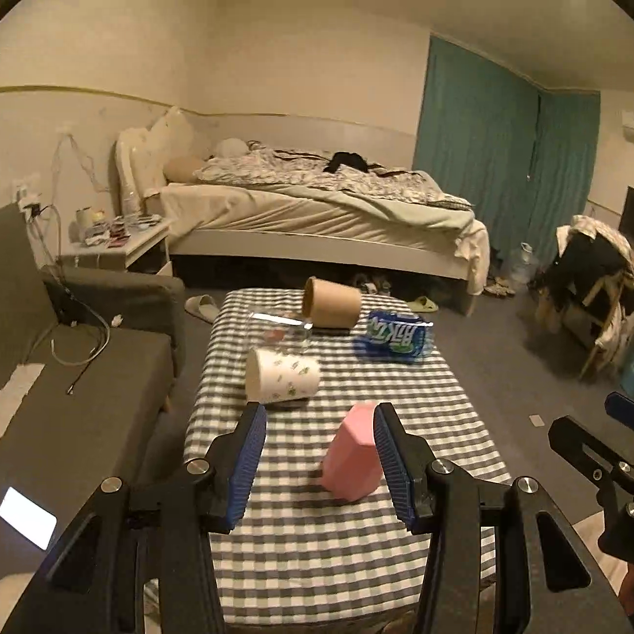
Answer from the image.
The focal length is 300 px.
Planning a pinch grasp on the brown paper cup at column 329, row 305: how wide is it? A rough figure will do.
Maybe 8 cm.
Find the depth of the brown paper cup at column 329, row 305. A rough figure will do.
Roughly 49 cm from the viewpoint.
